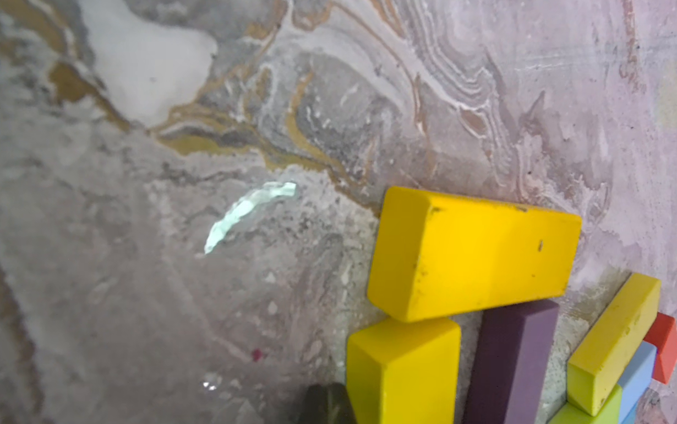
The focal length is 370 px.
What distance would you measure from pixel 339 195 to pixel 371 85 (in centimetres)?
2.6

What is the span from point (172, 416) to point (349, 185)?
0.060 meters

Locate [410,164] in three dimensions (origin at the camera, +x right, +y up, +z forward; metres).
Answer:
(0.020, 0.012, 0.102)

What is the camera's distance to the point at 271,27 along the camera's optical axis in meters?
0.071

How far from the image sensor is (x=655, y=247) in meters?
0.268

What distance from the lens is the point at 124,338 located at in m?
0.067

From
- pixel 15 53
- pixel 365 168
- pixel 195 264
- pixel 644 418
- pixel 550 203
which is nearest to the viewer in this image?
pixel 15 53

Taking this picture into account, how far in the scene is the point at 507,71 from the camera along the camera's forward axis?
4.74 inches

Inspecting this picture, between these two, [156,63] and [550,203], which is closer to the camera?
[156,63]

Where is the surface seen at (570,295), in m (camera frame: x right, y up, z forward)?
(0.115, -0.038, 0.191)

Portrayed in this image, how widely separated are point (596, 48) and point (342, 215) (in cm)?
14.0

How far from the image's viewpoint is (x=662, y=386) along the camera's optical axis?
15.11 inches

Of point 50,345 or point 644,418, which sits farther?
point 644,418

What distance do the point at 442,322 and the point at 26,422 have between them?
94 millimetres

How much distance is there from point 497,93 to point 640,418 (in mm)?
378

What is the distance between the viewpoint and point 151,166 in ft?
0.207

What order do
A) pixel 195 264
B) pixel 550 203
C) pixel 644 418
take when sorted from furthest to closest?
pixel 644 418, pixel 550 203, pixel 195 264

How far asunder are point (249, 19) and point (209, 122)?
0.065 feet

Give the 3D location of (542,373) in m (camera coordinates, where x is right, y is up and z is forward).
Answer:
(0.079, -0.058, 0.150)

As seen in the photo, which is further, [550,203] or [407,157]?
[550,203]

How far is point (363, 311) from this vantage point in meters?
0.103

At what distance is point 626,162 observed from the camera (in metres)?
0.202

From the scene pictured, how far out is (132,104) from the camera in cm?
5.9
